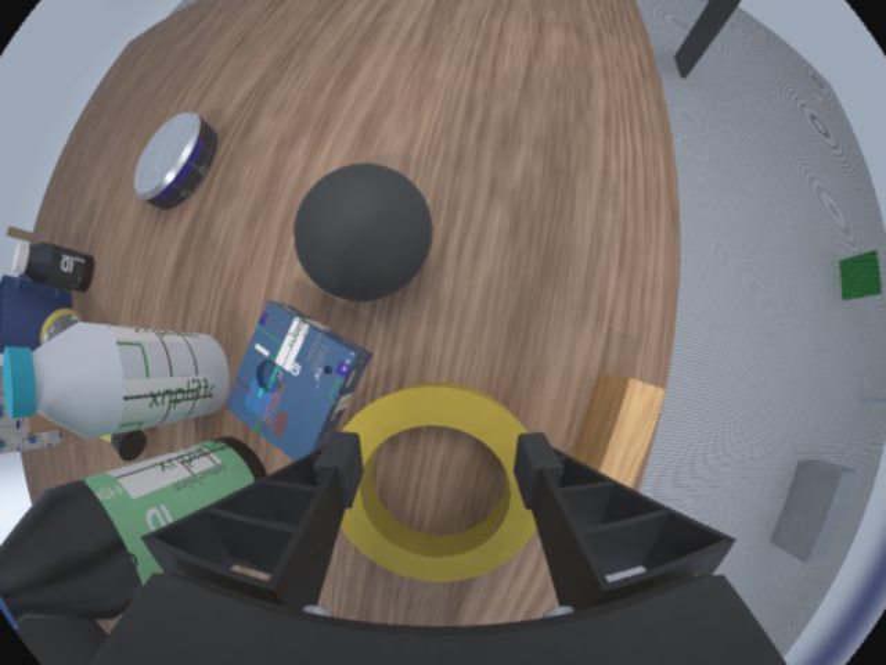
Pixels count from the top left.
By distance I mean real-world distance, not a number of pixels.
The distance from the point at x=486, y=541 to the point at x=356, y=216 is 164 mm.
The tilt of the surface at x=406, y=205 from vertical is 40 degrees.
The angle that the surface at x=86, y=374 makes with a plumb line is 29 degrees.
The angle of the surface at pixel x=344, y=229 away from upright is 69 degrees.
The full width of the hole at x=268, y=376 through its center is 17 mm.
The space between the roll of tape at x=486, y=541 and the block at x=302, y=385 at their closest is 9 mm.
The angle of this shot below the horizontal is 85 degrees.
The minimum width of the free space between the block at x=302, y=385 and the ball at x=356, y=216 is 19 mm.
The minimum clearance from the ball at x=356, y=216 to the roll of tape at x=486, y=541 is 44 mm.
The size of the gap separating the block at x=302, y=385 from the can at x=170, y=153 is 147 mm.
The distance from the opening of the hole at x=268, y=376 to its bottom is 7 mm.
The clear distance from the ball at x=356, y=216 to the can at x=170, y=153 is 142 mm.
